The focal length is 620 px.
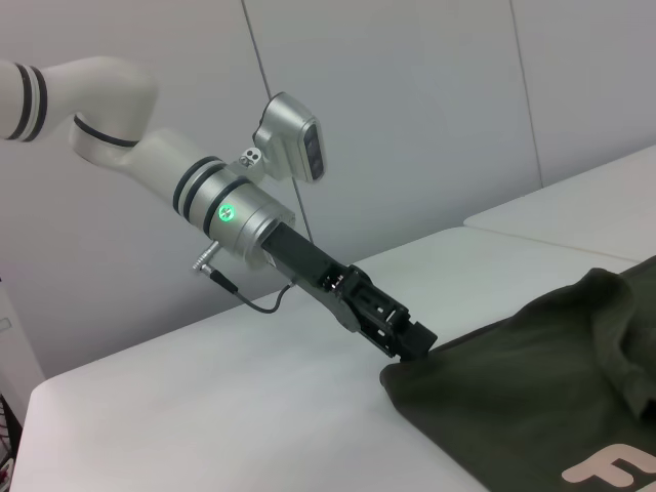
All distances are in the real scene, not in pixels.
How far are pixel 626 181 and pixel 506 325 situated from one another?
468 millimetres

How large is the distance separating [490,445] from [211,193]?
280mm

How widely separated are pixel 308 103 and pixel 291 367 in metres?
0.411

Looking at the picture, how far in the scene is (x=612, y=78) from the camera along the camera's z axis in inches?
39.73

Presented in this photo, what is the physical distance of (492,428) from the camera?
1.332 feet

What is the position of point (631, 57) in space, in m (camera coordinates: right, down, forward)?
(0.480, -0.306, 1.012)

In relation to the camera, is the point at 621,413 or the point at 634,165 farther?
the point at 634,165

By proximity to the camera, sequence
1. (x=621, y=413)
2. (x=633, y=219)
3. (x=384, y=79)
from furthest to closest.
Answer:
(x=384, y=79)
(x=633, y=219)
(x=621, y=413)

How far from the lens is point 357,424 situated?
1.526ft

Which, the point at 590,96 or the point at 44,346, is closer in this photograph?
the point at 44,346

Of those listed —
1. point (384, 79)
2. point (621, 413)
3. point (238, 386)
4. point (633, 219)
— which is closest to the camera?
point (621, 413)

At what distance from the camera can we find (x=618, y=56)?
39.54 inches

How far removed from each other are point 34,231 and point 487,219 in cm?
60.1

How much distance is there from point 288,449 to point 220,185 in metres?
0.212

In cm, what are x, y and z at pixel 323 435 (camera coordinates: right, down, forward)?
(-0.8, 14.0, 46.4)

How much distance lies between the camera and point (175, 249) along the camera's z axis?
2.760 feet

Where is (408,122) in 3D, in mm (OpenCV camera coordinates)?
(108, -183, 912)

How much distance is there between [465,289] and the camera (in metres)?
0.658

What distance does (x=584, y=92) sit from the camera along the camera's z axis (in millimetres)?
998

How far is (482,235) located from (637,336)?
365 millimetres

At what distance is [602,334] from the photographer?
48.5cm

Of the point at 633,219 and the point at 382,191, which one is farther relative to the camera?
the point at 382,191

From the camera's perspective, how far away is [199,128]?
81.8cm
